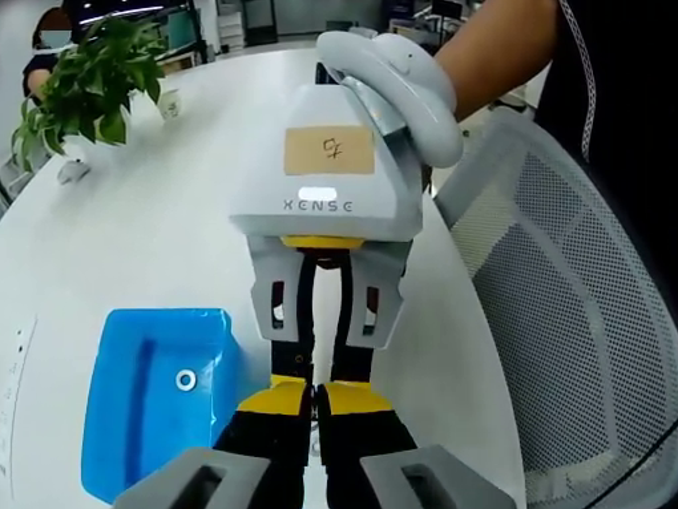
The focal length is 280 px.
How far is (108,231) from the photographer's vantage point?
31.7 cm

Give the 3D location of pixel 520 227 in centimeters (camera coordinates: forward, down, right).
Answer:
(27.2, -3.0, 20.9)

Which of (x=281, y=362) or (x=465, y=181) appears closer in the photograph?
(x=281, y=362)

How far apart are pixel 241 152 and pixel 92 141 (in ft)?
0.99

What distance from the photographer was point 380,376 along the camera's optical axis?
21.3cm

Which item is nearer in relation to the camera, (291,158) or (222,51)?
(291,158)

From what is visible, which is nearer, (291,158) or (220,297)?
(291,158)

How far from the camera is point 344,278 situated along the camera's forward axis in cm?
14.9

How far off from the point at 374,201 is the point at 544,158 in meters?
0.28

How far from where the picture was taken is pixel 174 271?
27.5cm

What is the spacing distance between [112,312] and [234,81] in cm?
91.9

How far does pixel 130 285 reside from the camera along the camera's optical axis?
0.26 metres

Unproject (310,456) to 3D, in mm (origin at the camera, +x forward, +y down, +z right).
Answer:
(168, 149, -17)

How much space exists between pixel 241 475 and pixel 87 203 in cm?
57.8

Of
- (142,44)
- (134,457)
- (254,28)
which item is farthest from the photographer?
(254,28)

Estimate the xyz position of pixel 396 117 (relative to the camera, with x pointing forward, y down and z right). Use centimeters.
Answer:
(7.9, -4.2, 1.9)

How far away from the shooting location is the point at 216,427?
0.14 metres

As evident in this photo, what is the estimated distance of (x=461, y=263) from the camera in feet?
0.95

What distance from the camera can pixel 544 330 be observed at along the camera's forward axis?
0.744ft

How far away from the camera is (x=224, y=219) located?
1.080 feet

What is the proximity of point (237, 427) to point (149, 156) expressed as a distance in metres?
0.60

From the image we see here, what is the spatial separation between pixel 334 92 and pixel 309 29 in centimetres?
643.1

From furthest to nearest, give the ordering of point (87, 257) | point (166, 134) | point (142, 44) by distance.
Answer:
point (166, 134) → point (142, 44) → point (87, 257)
